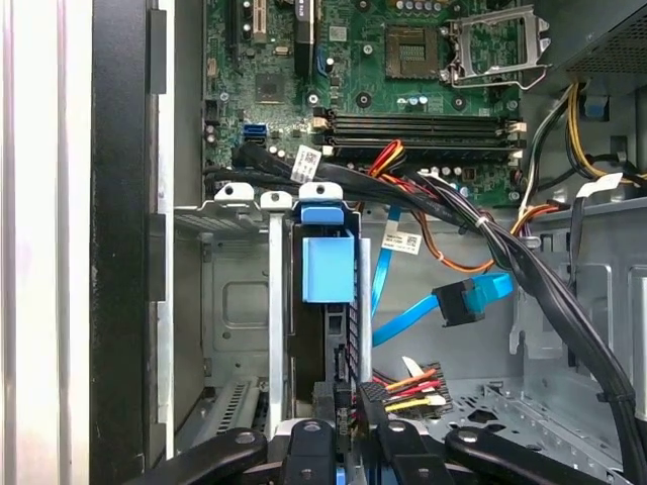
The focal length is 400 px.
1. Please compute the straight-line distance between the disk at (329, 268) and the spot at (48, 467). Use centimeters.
~30.2 cm
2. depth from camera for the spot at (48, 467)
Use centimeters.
~30.4 cm
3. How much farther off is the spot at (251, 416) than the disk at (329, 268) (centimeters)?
~7.1 cm
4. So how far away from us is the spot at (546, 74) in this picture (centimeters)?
~29.5 cm
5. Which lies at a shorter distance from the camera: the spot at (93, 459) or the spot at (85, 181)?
The spot at (93, 459)
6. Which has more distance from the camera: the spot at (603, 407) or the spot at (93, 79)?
The spot at (603, 407)
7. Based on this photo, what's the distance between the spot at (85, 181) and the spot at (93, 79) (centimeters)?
~19.8 cm
